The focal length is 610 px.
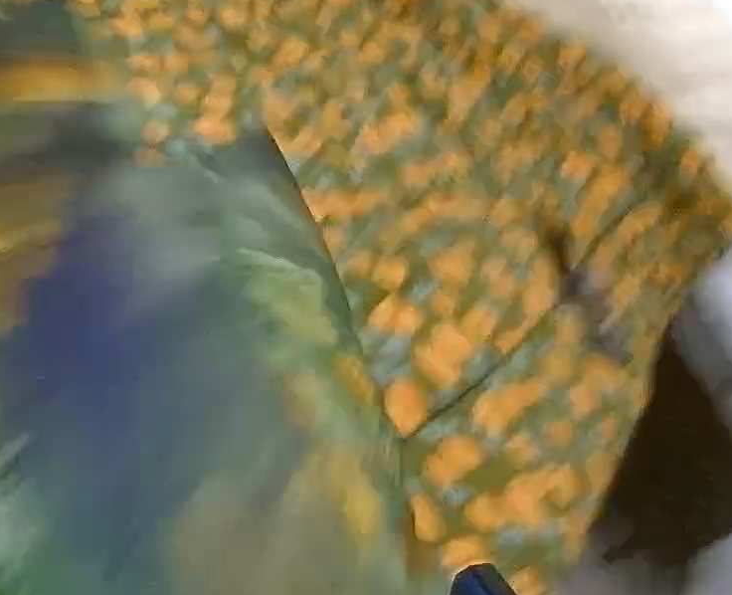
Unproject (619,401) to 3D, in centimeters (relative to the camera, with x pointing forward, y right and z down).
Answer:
(71.7, 32.5, 11.4)

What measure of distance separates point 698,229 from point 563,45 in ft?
1.293

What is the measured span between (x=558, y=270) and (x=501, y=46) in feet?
1.457

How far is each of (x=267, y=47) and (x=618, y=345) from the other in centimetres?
61.5

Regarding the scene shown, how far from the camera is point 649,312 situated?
908 mm

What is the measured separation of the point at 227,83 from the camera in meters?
0.672

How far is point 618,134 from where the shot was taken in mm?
1004

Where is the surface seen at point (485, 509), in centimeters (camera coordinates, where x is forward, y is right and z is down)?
(48.3, 10.6, 17.0)

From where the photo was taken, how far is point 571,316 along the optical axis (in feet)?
2.502

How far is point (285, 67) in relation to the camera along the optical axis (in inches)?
30.27

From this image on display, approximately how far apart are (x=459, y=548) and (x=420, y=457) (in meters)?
0.080

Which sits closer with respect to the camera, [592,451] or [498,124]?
[592,451]

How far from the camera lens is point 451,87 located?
3.156ft

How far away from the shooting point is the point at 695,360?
0.919m

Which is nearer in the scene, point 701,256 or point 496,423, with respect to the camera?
point 496,423

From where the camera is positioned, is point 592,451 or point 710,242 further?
point 710,242

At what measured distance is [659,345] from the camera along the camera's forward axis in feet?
2.941

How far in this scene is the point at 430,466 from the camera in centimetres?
47.8

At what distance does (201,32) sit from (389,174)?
12.01 inches

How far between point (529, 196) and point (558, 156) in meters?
0.129

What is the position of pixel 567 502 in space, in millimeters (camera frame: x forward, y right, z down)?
(548, 204, 185)
